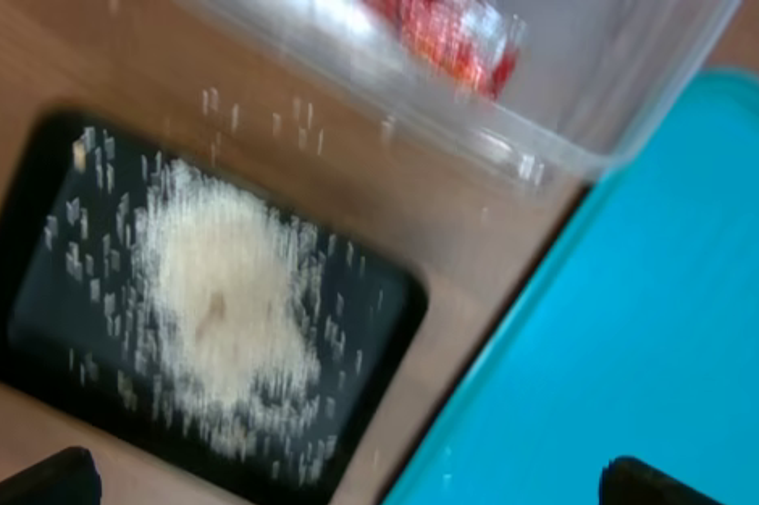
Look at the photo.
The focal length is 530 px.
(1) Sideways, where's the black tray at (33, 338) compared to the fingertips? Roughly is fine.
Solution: left 23 centimetres
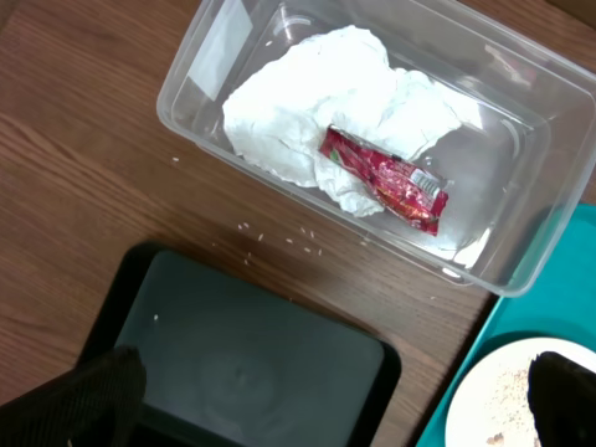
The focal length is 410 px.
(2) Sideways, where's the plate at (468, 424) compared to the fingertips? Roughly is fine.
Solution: right 13 centimetres
